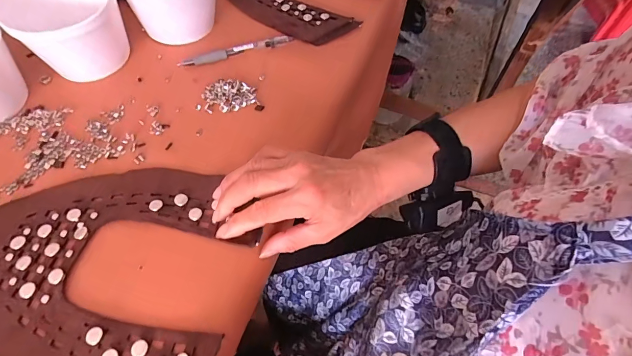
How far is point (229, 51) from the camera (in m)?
0.428
